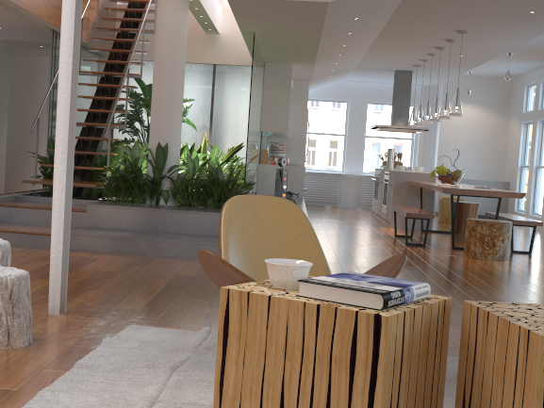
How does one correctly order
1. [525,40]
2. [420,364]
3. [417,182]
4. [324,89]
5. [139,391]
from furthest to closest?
1. [324,89]
2. [417,182]
3. [525,40]
4. [139,391]
5. [420,364]

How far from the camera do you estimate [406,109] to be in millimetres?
14405

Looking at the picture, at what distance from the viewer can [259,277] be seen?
151 inches

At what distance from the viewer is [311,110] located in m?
17.2

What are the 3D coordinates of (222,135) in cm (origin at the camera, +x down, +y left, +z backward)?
(-105, 77, -1274)

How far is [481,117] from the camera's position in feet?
54.1

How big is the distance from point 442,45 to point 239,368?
30.7 feet

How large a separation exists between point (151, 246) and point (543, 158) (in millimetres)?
9278

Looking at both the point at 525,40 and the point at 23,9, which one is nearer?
the point at 23,9

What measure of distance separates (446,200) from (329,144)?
3.70 meters

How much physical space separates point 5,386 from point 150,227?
4757 mm

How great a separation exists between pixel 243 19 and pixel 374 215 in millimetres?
7149

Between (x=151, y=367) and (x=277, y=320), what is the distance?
1241 millimetres

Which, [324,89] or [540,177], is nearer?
[540,177]

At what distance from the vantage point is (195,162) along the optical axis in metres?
8.62

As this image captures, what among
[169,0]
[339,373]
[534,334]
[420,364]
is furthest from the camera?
[169,0]

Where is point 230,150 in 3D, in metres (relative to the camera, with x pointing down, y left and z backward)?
(-0.72, 0.56, -11.19)

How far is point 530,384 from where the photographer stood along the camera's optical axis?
7.23ft

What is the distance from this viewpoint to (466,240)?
8.99 m

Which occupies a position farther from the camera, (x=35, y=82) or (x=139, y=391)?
(x=35, y=82)

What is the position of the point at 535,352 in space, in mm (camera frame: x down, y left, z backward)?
(379, -669, -2182)

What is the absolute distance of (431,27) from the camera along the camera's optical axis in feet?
32.2

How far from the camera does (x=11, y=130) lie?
12948mm
